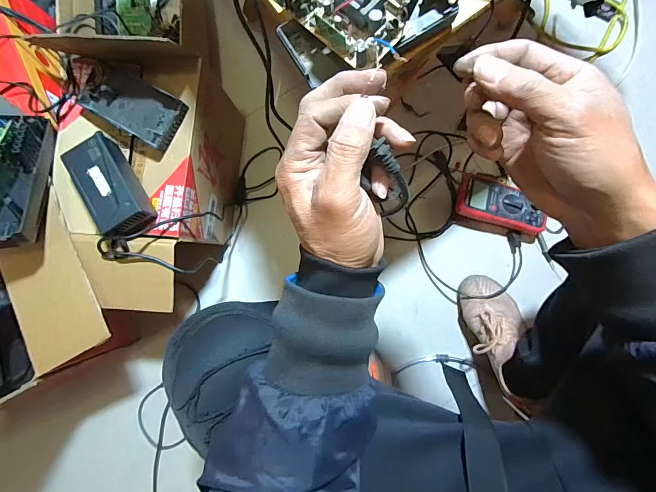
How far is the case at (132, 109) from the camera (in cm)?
60.8
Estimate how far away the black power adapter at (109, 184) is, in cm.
57.4
